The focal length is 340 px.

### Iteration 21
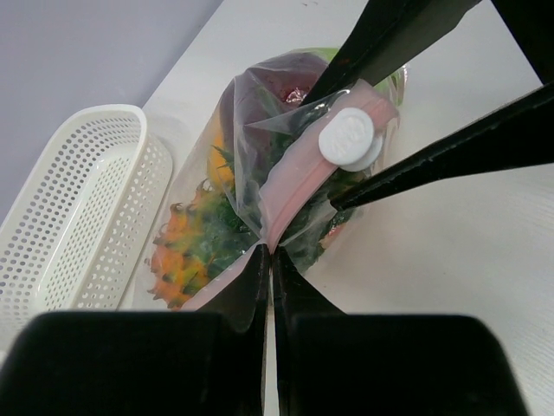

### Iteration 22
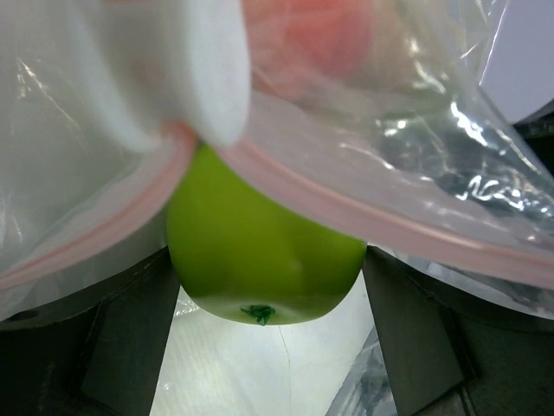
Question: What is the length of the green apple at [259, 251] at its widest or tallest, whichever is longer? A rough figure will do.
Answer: roughly 7 cm

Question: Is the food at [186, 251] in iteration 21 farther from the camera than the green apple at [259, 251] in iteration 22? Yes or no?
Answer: yes

